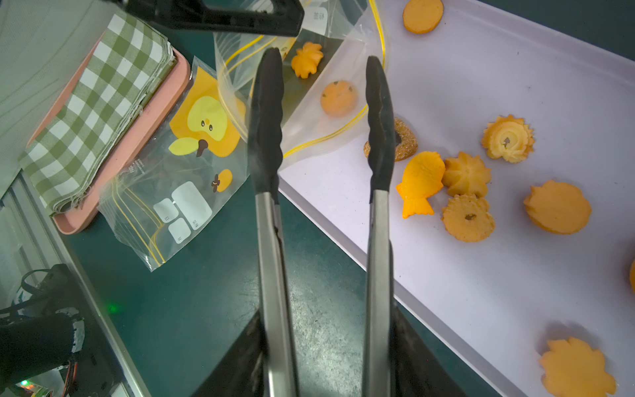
To grasp the orange cookie near (338,101), the gripper must open about 4.2 cm.
